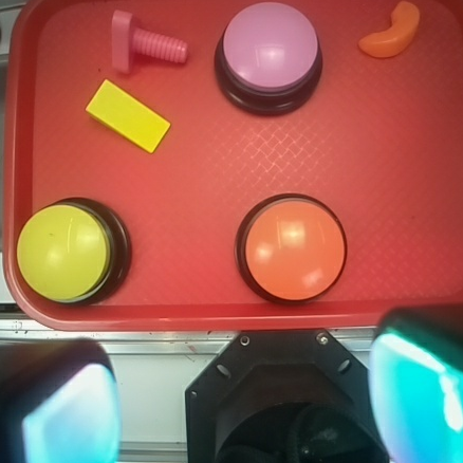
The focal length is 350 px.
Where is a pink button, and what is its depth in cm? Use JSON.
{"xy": [270, 52], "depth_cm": 25.0}
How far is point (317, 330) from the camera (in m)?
0.275
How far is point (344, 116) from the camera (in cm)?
28.5
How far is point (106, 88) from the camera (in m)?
0.263
